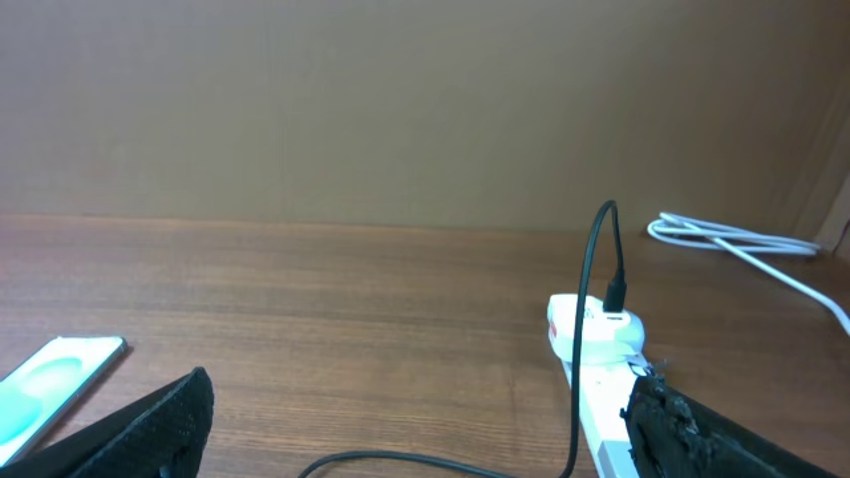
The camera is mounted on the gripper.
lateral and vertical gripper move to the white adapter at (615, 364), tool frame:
152 mm right, 159 mm down
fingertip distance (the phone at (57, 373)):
390 mm
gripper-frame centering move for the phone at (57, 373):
293 mm left, 170 mm down
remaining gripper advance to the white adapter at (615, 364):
194 mm
